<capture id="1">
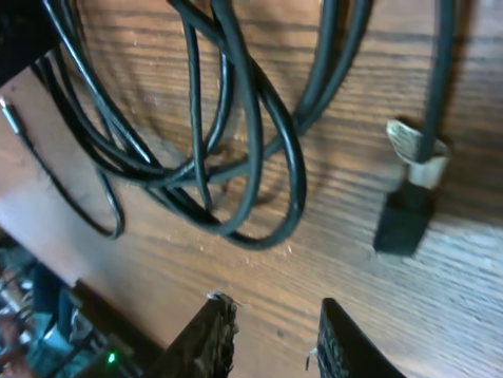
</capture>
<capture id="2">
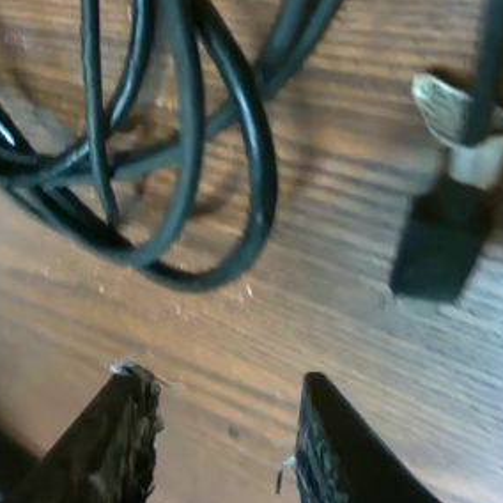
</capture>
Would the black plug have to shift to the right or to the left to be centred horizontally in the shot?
Left.
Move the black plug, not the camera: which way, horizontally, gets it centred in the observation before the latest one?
Left.
